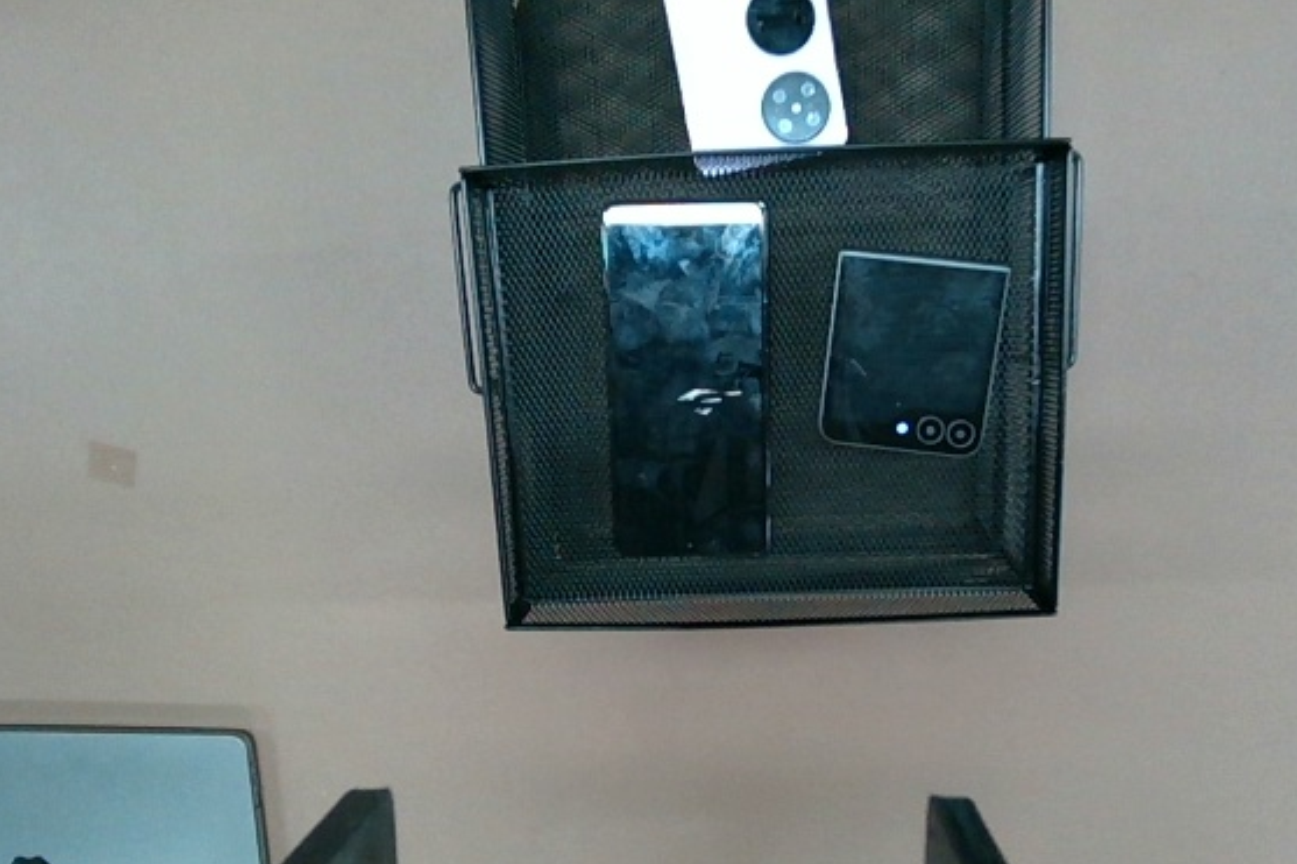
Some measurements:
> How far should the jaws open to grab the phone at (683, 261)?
6.9 centimetres.
